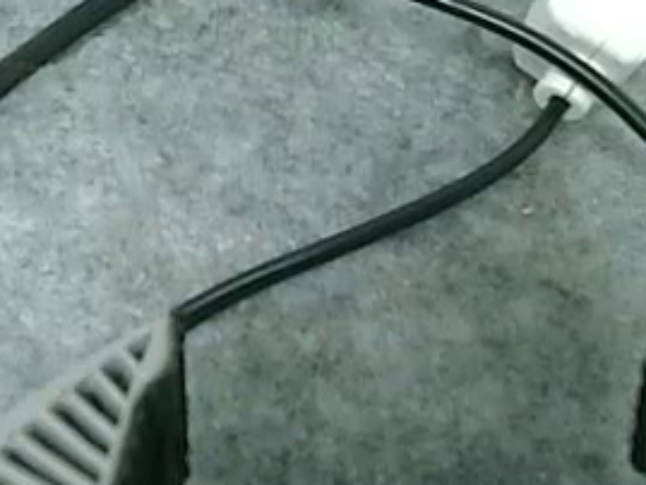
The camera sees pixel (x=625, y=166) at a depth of 20.5 centimetres.
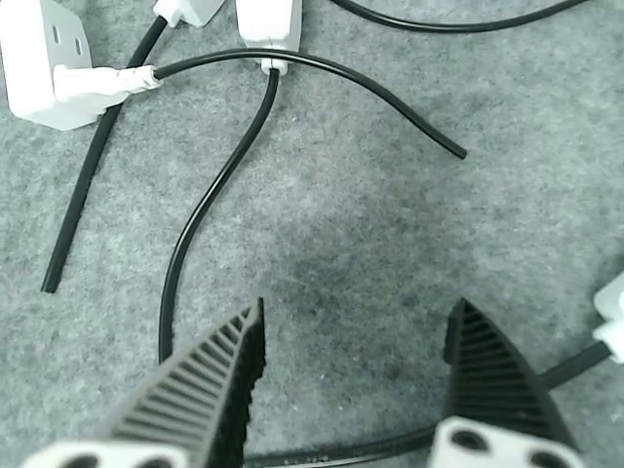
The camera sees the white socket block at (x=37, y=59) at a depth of 16.8 centimetres.
